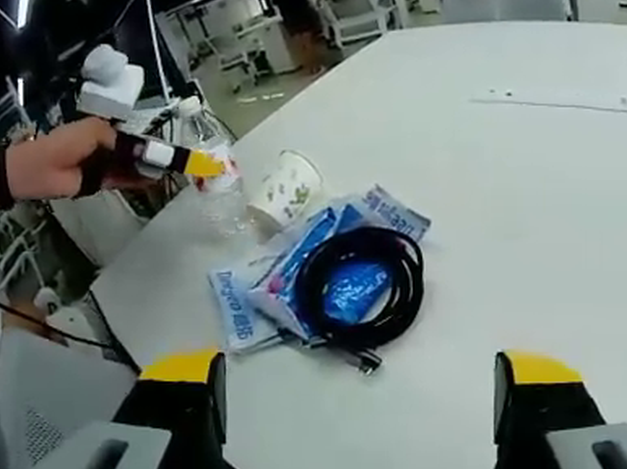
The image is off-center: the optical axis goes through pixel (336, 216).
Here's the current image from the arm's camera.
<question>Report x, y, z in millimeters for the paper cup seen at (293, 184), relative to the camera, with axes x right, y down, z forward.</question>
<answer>(-65, -22, 381)</answer>
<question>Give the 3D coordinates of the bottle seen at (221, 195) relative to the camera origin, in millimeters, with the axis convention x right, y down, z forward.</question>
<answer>(-149, -9, 378)</answer>
